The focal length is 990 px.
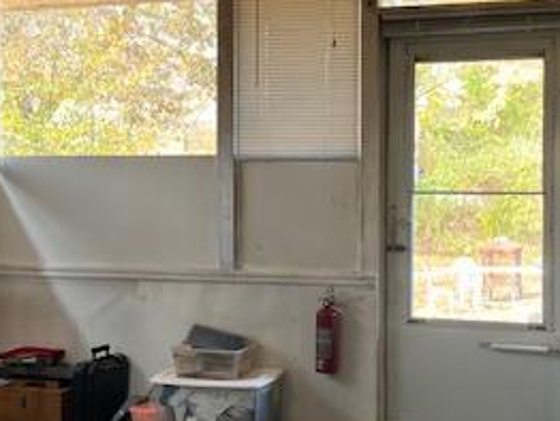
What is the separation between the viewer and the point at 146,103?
5492 mm

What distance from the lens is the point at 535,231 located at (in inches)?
194

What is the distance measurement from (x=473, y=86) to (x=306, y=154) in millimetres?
923

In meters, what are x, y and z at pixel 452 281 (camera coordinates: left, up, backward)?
(-0.88, -0.36, -5.05)

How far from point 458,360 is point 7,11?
3204 millimetres

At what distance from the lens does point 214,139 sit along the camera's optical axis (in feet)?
17.6

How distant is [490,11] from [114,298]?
2.52 metres

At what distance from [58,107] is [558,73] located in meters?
2.75

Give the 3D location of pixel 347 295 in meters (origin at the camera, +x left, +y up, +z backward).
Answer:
(-0.35, -0.44, -5.10)

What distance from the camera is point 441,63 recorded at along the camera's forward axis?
508cm

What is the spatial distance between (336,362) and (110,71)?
6.72ft

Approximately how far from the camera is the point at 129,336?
5476 millimetres

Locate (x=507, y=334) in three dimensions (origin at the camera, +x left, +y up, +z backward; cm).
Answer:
(-113, -62, -492)

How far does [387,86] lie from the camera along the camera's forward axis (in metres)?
5.12

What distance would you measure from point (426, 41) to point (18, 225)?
98.8 inches

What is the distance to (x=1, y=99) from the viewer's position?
226 inches

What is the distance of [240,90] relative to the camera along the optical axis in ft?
17.3

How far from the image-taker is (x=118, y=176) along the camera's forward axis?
5.50m
